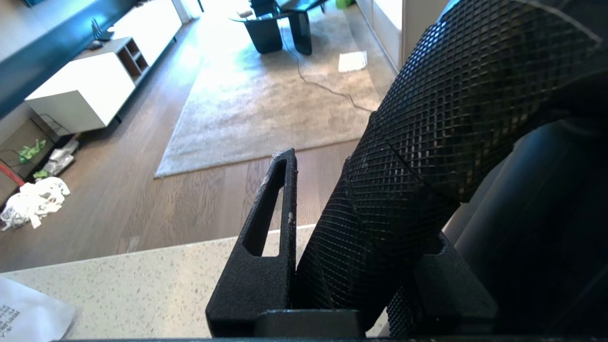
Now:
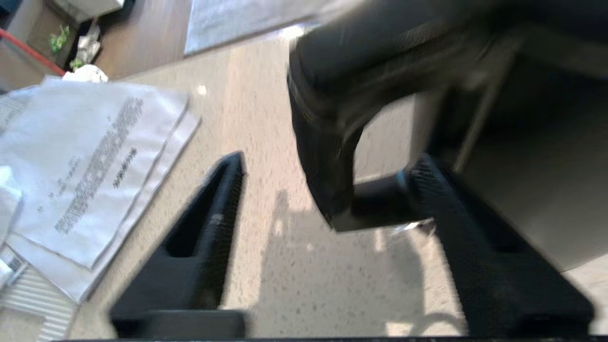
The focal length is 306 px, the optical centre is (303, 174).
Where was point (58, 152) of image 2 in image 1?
out of view
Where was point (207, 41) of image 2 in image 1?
[180, 166]
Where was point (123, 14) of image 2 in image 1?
[106, 133]
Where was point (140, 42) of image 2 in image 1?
[114, 160]
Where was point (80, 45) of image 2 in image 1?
[52, 157]
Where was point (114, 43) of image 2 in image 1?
[88, 158]
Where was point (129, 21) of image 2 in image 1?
[110, 139]
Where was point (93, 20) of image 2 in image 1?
[74, 135]
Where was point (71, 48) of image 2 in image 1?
[40, 159]
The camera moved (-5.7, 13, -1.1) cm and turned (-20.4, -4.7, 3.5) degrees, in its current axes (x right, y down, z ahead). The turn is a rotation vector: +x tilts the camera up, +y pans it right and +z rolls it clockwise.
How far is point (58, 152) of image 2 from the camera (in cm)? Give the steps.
Match in image 1: out of view, so can't triangulate
Depth by eye: about 39.9 cm
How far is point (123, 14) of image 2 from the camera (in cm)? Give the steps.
Match in image 1: (106, 133)
Lens distortion: small
Without the rotation = (106, 133) rotated by (20.4, 4.7, -3.5) degrees = (115, 30)
Parallax in y = 30 - 14 = 16 px
Pixels from centre = 30 - 174 = -144 px
Depth = (focal length * move down - pixels from centre * move ahead) / parallax = (306 * 13 - (-144) * (-1.1)) / 16 = (3978 - 158.4) / 16 = 3819.6 / 16 = 238.7 cm
